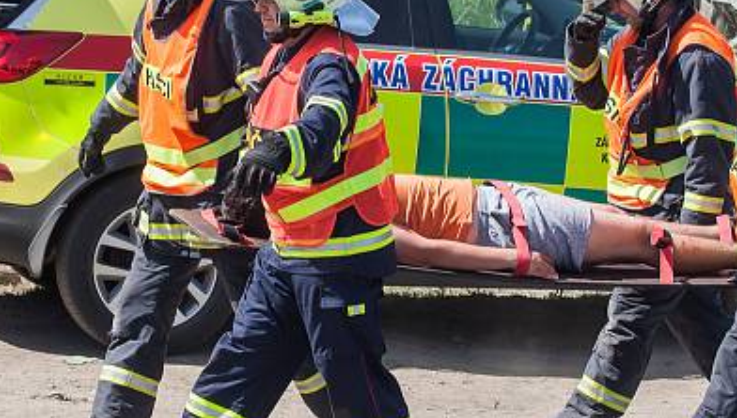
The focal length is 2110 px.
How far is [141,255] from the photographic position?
7534 mm

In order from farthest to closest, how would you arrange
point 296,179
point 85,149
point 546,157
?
1. point 546,157
2. point 85,149
3. point 296,179

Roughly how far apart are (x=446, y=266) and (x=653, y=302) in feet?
2.55

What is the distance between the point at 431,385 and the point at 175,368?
1.11 m

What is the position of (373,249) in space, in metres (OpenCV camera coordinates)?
(0.01, 0.13, 6.79)

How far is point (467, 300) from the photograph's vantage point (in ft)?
34.9

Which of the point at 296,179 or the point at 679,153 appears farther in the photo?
the point at 679,153

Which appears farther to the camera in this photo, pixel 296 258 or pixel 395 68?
pixel 395 68

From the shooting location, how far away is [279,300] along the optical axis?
269 inches

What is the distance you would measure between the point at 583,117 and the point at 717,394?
2356mm

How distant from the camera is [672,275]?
25.4ft

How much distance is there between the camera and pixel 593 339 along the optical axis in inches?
396

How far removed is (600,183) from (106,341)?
2.28m

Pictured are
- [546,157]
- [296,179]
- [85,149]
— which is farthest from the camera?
[546,157]

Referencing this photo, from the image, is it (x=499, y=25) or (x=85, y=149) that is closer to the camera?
(x=85, y=149)

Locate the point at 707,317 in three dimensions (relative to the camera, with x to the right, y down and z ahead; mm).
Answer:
(1298, 414, 8190)

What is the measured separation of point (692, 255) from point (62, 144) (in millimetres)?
2715

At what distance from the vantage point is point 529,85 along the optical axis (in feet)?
30.3

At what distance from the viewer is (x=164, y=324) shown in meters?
7.45

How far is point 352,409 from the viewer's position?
22.4ft

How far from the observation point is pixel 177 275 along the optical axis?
24.5 feet

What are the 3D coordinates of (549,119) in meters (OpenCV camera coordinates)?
(0.79, -0.39, 9.28)

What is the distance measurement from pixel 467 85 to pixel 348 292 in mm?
2622
